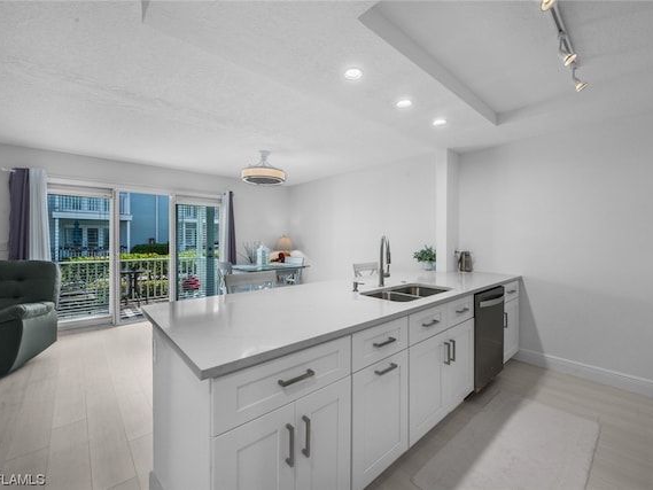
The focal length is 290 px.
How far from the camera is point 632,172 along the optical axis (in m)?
2.41

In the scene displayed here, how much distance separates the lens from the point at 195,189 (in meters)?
5.14

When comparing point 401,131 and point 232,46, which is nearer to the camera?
point 232,46

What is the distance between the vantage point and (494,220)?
3267 millimetres

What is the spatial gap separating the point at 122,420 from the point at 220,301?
118 cm

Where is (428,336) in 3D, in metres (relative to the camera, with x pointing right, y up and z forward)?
(0.61, -0.54, 1.72)

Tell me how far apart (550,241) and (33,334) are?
5.08 metres

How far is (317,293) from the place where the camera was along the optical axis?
2095mm

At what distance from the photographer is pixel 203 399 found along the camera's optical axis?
0.95 metres

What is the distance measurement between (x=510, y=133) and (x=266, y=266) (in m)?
3.75

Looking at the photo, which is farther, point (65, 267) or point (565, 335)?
point (65, 267)

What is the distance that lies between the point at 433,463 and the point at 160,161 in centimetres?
480

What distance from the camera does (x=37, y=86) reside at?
2.30 metres

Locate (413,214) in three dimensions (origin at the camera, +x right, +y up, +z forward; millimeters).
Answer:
(1230, 435, 4080)

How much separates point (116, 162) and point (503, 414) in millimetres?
5496

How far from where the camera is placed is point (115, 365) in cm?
300

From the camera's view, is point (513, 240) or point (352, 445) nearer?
point (352, 445)

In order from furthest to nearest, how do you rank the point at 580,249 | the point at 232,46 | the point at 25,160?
the point at 25,160 > the point at 580,249 > the point at 232,46

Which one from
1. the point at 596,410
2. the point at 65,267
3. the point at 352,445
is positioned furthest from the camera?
the point at 65,267

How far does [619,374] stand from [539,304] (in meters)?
0.78

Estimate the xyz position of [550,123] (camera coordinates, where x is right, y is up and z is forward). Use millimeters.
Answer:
(2047, 1111, 2614)

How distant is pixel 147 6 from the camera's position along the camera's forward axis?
54.5 inches

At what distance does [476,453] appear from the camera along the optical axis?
5.59 ft
